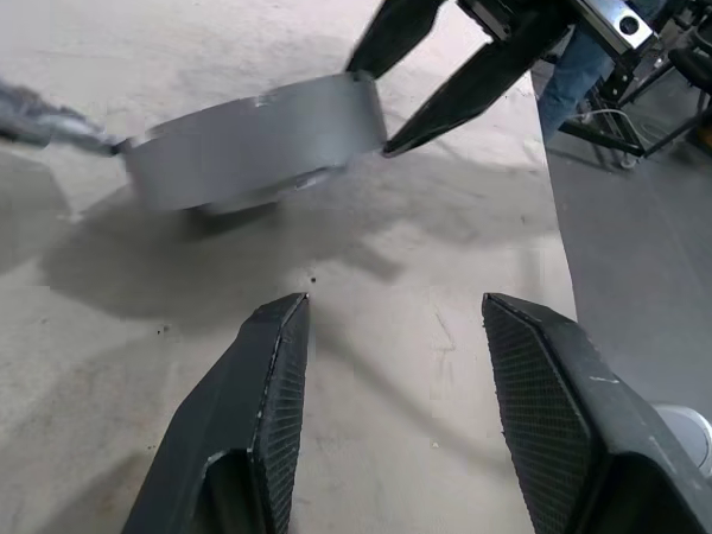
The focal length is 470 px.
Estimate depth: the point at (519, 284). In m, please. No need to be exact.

0.21 m

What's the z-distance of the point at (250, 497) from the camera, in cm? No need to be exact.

6 cm

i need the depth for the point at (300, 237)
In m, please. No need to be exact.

0.19 m

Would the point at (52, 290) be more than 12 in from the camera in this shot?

Nope

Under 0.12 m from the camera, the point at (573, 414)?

Yep

